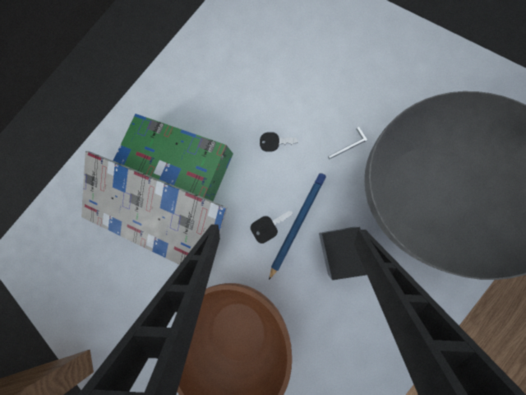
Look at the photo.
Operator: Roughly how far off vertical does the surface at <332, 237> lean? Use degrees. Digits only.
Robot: 90
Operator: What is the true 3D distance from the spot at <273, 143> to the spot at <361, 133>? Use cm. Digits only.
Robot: 9
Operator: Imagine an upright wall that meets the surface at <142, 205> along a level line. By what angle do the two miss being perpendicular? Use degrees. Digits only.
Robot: 21
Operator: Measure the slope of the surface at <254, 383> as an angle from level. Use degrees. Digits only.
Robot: 48
